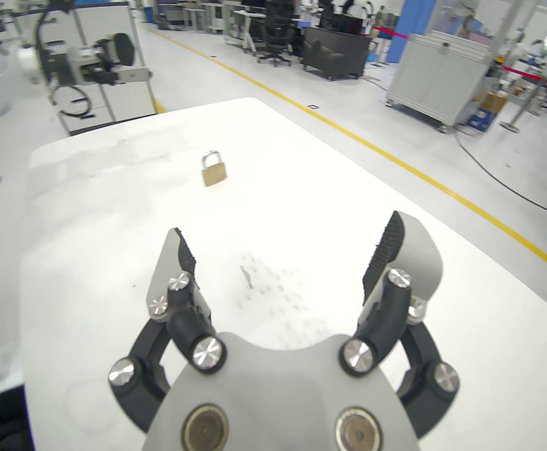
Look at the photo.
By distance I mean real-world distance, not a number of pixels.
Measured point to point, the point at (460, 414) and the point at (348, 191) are 34 cm apart.
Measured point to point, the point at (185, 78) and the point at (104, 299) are 341 cm apart.
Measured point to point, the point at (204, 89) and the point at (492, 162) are 343 cm apart.
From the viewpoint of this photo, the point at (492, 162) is 208 cm away.
